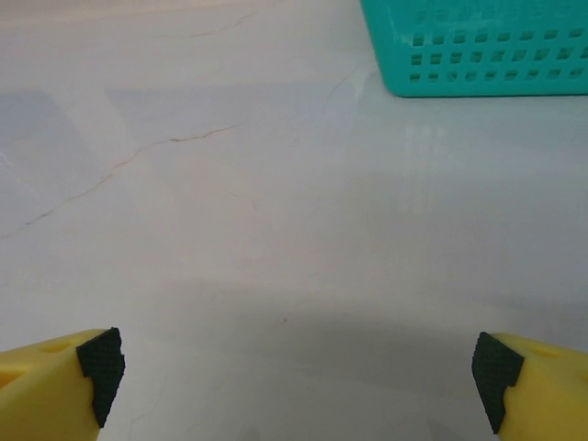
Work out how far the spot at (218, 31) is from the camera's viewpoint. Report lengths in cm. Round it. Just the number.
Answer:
35
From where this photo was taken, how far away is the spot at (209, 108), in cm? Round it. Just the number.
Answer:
27
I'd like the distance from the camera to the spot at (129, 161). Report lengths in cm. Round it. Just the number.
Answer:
25
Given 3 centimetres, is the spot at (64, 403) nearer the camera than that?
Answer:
No
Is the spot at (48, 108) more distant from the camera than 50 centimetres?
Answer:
No
